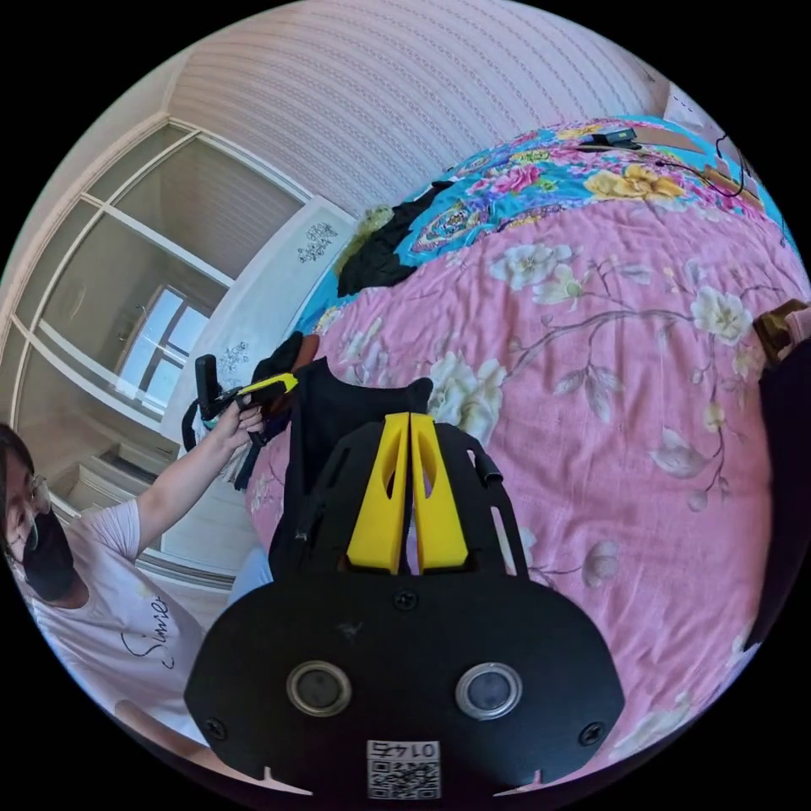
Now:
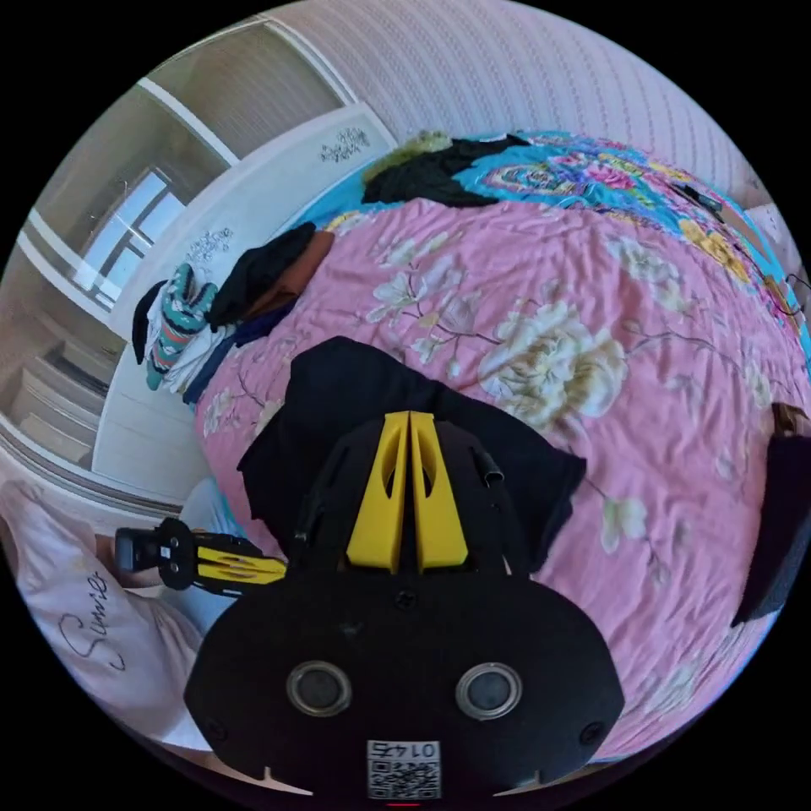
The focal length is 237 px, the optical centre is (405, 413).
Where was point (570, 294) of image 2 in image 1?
[455, 341]
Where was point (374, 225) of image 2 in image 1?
[342, 320]
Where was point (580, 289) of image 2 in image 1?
[464, 332]
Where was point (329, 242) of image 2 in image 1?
[316, 344]
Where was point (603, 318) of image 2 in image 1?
[485, 351]
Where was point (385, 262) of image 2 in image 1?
[344, 357]
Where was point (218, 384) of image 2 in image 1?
[257, 472]
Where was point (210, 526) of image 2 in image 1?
[259, 581]
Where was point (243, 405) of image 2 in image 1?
[273, 486]
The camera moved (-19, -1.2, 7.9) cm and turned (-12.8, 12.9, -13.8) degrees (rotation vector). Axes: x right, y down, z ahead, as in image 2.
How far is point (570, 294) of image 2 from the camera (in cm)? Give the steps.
Same point in image 1: (455, 341)
Lens distortion: too large to triangulate
Depth by eye ≈ 25.6 cm
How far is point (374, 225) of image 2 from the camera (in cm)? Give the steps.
Same point in image 1: (342, 320)
Lens distortion: too large to triangulate
Depth by eye ≈ 54.4 cm
